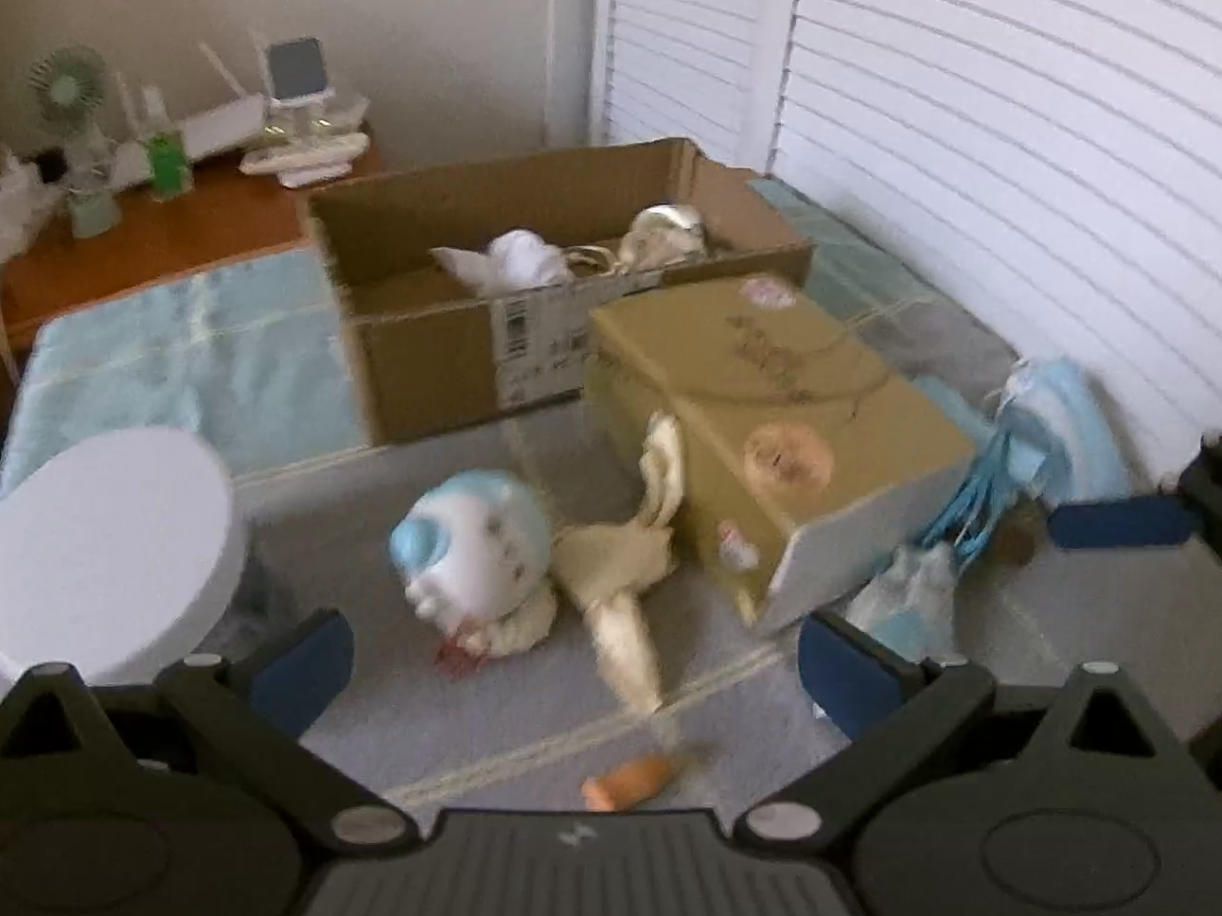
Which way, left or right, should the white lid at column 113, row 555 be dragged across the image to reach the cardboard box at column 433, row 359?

right

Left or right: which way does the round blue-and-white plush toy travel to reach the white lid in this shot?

left

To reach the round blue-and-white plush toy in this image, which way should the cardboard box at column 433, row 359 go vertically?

down

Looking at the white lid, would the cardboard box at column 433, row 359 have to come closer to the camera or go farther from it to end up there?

closer

